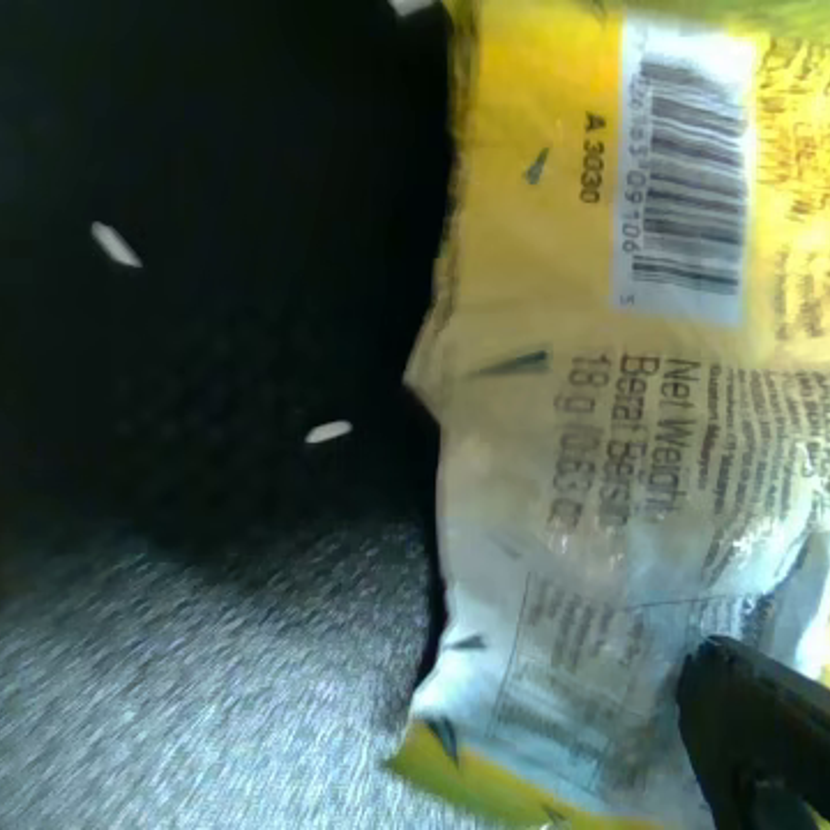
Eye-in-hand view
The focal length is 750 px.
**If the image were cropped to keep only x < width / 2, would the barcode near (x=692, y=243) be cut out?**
yes

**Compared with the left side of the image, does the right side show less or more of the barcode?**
more

